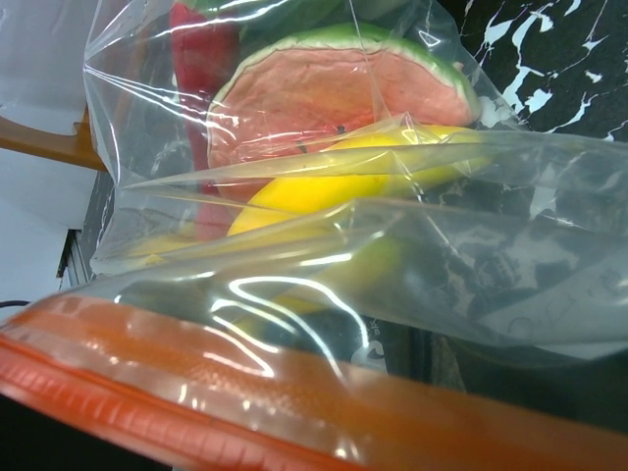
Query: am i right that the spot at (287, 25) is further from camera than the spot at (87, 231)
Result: No.
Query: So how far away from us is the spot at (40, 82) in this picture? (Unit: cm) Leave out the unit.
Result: 53
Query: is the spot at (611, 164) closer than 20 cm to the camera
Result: Yes.
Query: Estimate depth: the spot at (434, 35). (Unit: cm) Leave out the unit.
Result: 16
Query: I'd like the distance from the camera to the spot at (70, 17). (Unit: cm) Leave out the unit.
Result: 52
